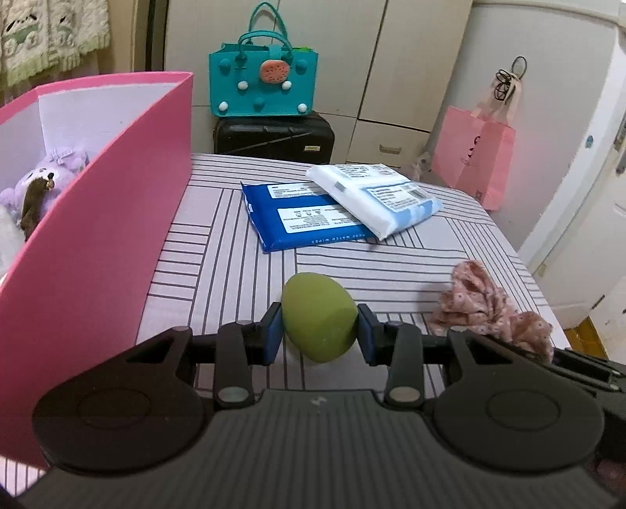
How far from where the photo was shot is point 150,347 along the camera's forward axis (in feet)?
0.25

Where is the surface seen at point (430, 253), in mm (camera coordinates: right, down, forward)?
(110, 12, 268)

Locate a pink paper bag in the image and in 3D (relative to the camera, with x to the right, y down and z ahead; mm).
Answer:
[477,156], at (490, -259, 770)

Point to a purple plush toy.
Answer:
[51, 176]

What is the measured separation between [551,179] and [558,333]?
1.826 feet

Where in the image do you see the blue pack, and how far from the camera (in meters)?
[297,219], 0.245 meters

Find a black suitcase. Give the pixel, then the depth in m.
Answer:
(273, 137), 0.777 m

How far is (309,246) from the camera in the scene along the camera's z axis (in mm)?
242

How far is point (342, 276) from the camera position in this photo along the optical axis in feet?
0.73

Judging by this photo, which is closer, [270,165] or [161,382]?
[161,382]

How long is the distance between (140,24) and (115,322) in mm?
1146

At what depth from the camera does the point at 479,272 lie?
0.18 m

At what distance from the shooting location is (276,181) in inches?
12.01

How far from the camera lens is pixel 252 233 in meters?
0.24

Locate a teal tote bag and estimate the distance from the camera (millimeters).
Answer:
(266, 78), 679 millimeters

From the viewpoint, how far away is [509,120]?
2.228ft

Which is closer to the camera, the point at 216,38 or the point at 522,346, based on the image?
the point at 522,346

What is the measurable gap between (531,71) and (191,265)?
96.8cm

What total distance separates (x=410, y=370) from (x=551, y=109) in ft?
2.80

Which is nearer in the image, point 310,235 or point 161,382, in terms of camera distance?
point 161,382

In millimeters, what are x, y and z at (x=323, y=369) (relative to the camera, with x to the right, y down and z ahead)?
(4, 76, 163)

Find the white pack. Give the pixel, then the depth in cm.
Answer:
(375,195), 25.1 cm

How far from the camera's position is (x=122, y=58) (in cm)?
74.0
